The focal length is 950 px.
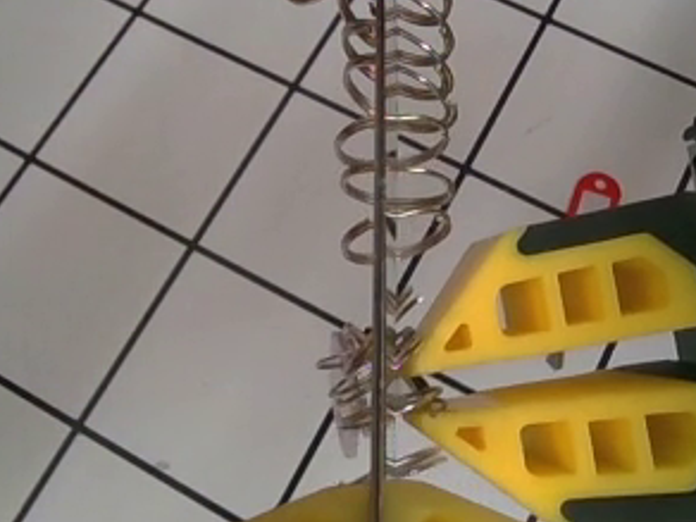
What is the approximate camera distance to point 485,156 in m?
0.478

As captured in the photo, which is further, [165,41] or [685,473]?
[165,41]

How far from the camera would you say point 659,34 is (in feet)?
1.630

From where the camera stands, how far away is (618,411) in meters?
0.186

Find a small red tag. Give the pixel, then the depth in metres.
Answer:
[587, 187], 0.471 metres

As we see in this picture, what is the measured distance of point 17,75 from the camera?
50.2 cm

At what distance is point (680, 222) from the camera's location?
0.184m

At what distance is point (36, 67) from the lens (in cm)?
50.3

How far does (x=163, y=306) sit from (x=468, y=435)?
28.8cm

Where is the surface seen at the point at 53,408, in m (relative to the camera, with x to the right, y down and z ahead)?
(-0.137, 0.068, 0.446)

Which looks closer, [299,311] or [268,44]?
[299,311]

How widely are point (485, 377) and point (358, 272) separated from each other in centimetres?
7.8

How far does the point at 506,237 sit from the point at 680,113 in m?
0.329

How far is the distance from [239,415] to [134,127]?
16.1 centimetres

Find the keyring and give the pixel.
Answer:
[396, 82]

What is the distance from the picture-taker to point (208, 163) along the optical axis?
482mm

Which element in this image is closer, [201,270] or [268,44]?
[201,270]

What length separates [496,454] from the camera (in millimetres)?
192

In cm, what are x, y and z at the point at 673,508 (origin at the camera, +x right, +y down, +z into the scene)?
(6.3, 4.7, 18.4)
